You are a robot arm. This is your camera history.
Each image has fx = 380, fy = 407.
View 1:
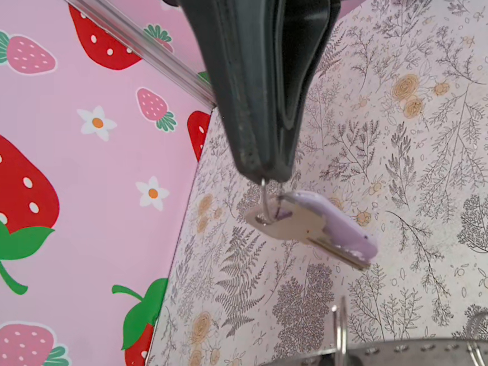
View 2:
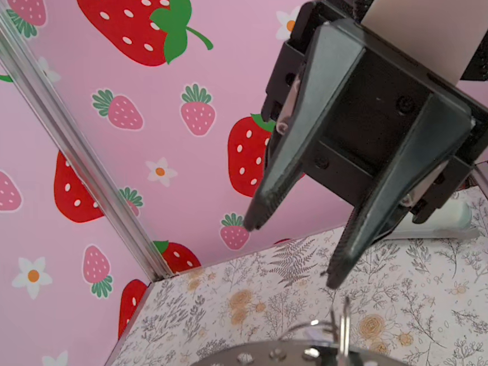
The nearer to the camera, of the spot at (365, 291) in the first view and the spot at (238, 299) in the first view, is the spot at (365, 291) in the first view.
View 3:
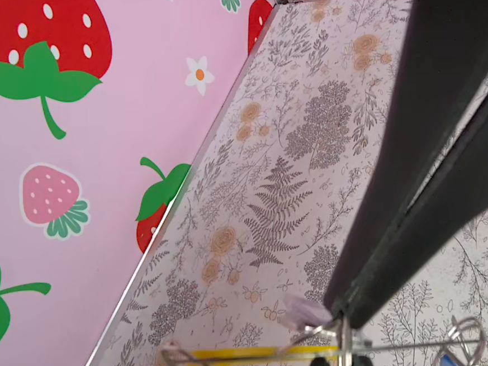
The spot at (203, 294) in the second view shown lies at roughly 0.788 meters from the camera.
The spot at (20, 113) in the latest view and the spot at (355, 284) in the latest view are 0.532 meters apart.
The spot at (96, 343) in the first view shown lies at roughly 0.633 meters from the camera.
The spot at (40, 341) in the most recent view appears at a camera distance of 0.568 meters.
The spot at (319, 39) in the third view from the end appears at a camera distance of 0.123 meters.
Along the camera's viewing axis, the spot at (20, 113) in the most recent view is 0.522 meters out.
